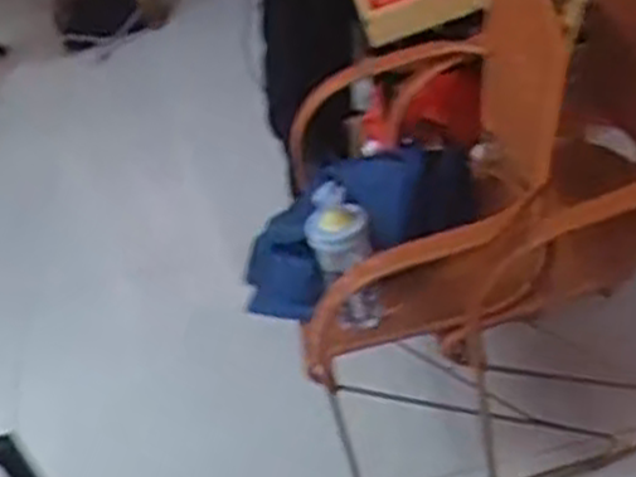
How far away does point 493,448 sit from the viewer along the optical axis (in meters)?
1.52

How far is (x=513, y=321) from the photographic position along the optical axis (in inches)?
55.38

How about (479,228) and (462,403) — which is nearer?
(479,228)

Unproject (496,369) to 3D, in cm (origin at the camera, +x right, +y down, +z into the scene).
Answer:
(26.6, 19.5, 138.0)

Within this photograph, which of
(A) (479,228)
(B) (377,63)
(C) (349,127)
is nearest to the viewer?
(A) (479,228)

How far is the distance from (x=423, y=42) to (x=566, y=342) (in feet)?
1.75

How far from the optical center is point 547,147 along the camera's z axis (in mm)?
1332

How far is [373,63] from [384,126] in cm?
21.6

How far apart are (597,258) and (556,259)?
0.07 meters

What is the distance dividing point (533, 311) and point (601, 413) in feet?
0.82

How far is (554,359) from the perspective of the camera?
1400 mm

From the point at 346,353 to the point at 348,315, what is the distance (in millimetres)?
60

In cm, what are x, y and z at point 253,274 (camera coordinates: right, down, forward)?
(-9.3, 5.4, 140.4)

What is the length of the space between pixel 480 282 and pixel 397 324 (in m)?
0.17

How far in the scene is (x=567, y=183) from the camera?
56.47 inches

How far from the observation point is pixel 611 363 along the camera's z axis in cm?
149.4

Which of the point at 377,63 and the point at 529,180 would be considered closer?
the point at 529,180

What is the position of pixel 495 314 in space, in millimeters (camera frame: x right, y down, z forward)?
(264, 112, 1383)

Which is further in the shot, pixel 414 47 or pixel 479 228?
pixel 414 47

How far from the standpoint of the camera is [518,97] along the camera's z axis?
1.34m

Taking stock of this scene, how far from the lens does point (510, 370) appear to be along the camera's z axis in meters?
1.38

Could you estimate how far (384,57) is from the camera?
1624mm

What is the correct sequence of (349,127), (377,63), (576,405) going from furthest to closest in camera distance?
(349,127)
(377,63)
(576,405)
